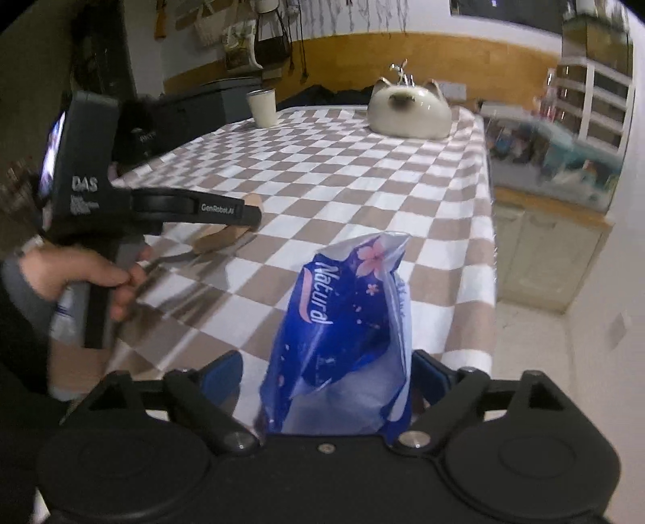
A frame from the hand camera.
Pick the farther one: the spot at (541, 287) or the spot at (333, 206).

The spot at (541, 287)

Pick the farther one: the spot at (272, 304) or the spot at (509, 306).

The spot at (509, 306)

Pick the farther one: the spot at (485, 278) or the spot at (335, 178).

The spot at (335, 178)

